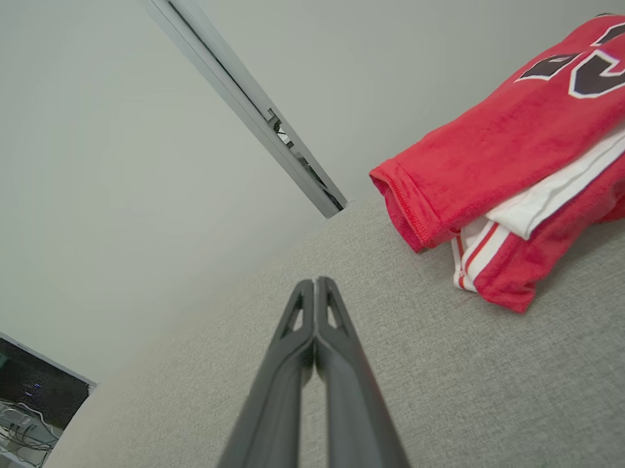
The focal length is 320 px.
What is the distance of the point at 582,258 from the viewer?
17.7 centimetres

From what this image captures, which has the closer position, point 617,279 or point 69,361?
point 617,279

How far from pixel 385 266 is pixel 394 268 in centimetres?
1.1

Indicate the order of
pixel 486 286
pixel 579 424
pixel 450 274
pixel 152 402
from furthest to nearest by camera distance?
pixel 152 402
pixel 450 274
pixel 486 286
pixel 579 424

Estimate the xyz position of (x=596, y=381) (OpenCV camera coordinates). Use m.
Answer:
(0.126, 0.066, 0.139)

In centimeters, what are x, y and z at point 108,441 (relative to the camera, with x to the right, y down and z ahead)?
(-27.0, 27.5, 41.5)

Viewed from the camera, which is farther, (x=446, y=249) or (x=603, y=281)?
(x=446, y=249)

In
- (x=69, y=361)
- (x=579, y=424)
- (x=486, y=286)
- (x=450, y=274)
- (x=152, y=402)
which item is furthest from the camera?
(x=69, y=361)

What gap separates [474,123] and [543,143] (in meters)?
0.047

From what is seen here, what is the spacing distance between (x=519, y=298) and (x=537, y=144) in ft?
0.285

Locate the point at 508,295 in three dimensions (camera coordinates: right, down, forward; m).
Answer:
(0.105, 0.033, 0.173)

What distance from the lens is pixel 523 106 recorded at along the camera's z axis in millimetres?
195

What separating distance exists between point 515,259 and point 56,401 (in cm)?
170.8

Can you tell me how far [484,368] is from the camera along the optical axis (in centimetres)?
17.3

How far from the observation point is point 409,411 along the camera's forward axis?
0.183m

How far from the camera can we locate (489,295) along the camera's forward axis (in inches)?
6.91

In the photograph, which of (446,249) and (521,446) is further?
(446,249)

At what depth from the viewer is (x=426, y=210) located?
19.8cm

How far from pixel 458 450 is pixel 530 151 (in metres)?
0.164

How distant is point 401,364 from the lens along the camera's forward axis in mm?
205

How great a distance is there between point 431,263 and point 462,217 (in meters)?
0.069

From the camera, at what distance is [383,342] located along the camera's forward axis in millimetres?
226

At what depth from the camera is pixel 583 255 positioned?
0.178 meters
